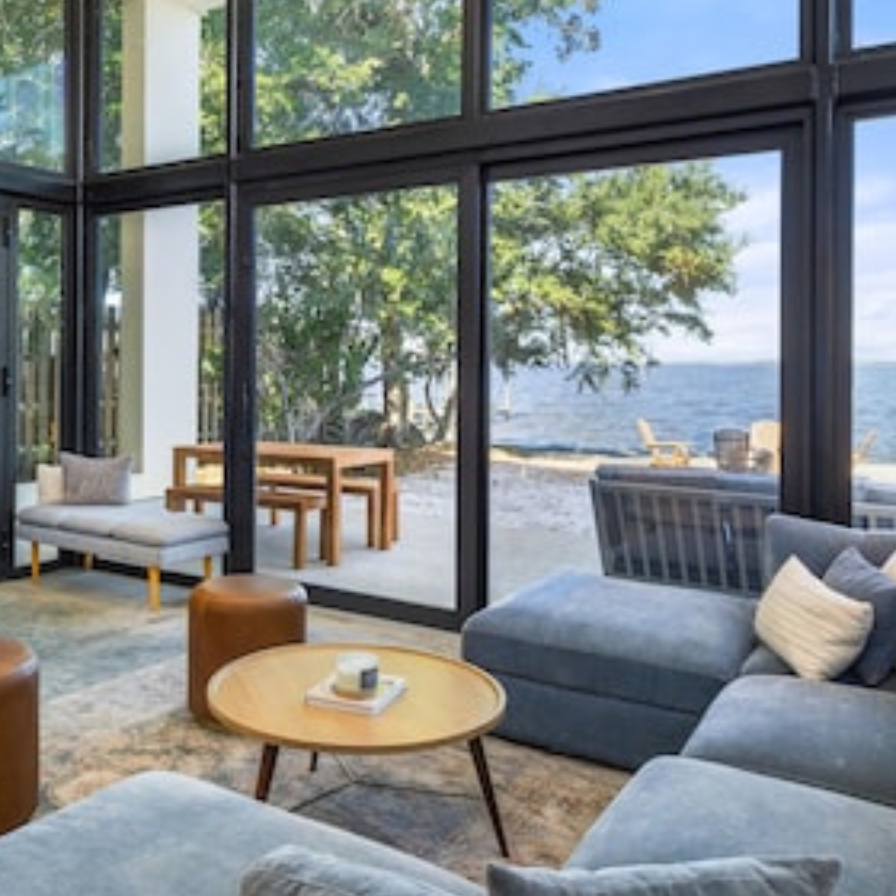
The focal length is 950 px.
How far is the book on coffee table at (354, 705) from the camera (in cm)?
258.4
